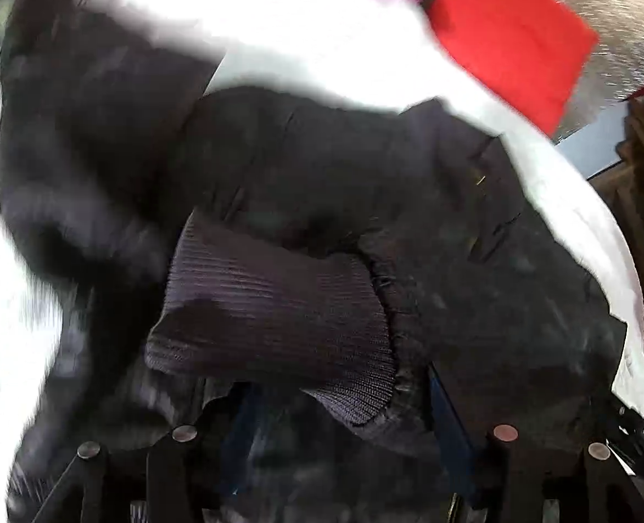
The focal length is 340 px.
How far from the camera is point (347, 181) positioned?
0.744ft

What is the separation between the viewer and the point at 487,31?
494 mm

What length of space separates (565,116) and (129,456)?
112.3cm

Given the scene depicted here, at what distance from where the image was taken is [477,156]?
0.995 ft

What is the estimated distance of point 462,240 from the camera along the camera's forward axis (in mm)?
243

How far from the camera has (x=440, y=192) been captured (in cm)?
25.9

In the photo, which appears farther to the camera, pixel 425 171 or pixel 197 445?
pixel 425 171

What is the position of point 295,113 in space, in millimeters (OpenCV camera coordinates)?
(-21, -115, 243)

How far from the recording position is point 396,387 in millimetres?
107

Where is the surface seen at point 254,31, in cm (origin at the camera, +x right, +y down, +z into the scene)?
(-7.8, -25.5, 30.4)

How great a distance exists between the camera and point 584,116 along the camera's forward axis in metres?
0.702

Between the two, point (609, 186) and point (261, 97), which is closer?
point (261, 97)

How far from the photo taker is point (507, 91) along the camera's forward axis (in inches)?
20.95

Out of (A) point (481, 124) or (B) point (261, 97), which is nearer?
(B) point (261, 97)

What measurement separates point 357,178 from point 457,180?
0.105m

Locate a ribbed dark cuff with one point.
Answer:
(277, 310)

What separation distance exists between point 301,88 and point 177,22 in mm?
176

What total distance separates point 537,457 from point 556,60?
0.830m
